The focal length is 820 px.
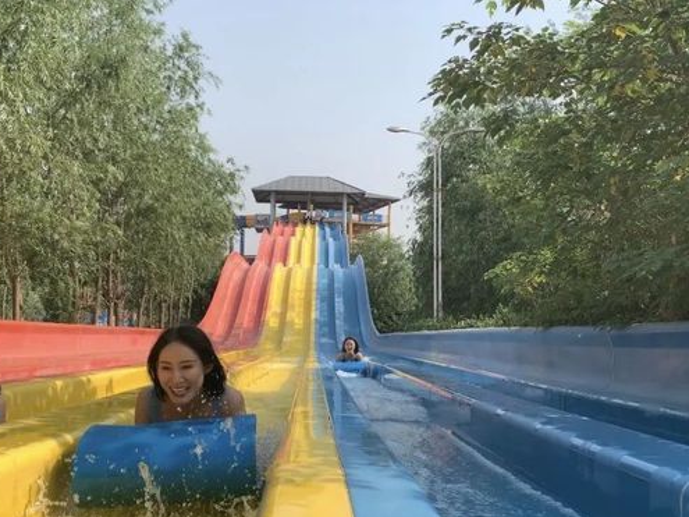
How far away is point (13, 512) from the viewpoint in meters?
2.56

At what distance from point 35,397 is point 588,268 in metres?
3.99

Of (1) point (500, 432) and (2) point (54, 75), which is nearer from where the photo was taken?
(1) point (500, 432)

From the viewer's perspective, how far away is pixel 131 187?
55.8 ft

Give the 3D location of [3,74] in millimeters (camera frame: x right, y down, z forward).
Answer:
(-3171, -1709, 7648)

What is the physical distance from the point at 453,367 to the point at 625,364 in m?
4.61

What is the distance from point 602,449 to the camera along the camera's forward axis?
3429 mm

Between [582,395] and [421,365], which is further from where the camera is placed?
[421,365]

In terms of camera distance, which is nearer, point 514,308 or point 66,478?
point 66,478

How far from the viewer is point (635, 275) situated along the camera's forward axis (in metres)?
5.17

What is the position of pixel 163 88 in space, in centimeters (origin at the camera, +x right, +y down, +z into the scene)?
(-393, -369, 1787)

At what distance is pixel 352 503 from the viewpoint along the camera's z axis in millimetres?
2310

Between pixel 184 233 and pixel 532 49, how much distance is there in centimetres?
1559

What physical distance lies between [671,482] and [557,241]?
3641mm

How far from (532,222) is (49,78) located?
5.74 m

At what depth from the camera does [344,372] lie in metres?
11.8

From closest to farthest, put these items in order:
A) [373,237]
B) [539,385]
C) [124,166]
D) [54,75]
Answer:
[539,385]
[54,75]
[124,166]
[373,237]

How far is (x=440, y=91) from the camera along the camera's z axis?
5376 millimetres

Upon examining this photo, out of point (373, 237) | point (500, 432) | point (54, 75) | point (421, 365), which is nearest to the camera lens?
point (500, 432)

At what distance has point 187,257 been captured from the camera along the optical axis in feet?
69.6

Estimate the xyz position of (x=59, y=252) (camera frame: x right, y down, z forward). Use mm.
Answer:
(-5085, -99, 14666)

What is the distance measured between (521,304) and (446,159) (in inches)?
508

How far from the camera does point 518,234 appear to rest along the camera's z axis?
264 inches
